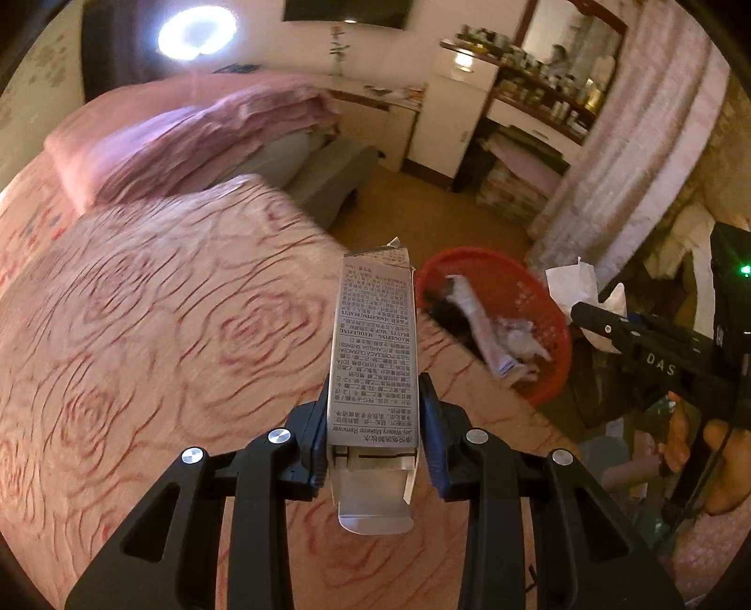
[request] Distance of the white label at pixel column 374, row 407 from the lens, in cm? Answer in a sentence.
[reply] Along the camera's viewing axis, the white label at pixel column 374, row 407 is 9.2 cm out.
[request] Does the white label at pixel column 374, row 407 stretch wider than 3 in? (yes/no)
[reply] No.
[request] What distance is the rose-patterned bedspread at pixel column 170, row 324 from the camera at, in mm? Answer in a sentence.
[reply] The camera sees the rose-patterned bedspread at pixel column 170, row 324 at a depth of 169 mm.
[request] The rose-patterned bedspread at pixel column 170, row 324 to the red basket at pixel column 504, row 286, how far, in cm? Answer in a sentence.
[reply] The distance separating the rose-patterned bedspread at pixel column 170, row 324 and the red basket at pixel column 504, row 286 is roughly 37.6 cm.
